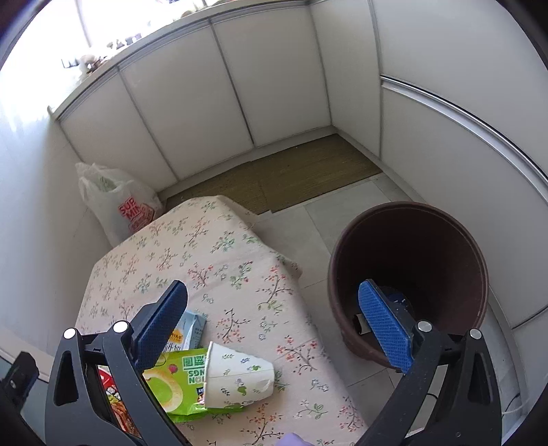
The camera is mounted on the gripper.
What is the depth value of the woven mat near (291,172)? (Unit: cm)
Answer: 91.4 cm.
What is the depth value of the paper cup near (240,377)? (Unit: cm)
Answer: 19.3 cm.
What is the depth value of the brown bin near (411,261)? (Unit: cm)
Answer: 37.5 cm.
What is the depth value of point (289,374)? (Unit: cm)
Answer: 22.1 cm.
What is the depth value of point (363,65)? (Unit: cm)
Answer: 49.6 cm.
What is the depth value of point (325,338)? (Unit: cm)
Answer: 46.3 cm.
